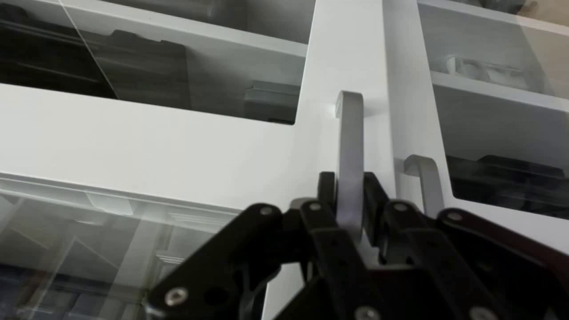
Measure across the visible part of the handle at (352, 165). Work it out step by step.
Actual span ≈ 1.3 cm
Opposite edges: (338, 165), (363, 165)
Span in the image = 363 − 338 = 25 px
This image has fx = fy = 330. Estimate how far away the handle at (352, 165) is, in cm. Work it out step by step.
Depth = focal length × actual span ÷ span in the image = 330 × 1.3 ÷ 25 = 17.2 cm
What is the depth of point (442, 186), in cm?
24.2
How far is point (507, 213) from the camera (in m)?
0.26
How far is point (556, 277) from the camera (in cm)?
9.1
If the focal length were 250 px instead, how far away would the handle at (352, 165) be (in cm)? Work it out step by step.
Depth = focal length × actual span ÷ span in the image = 250 × 1.3 ÷ 25 = 13.0 cm
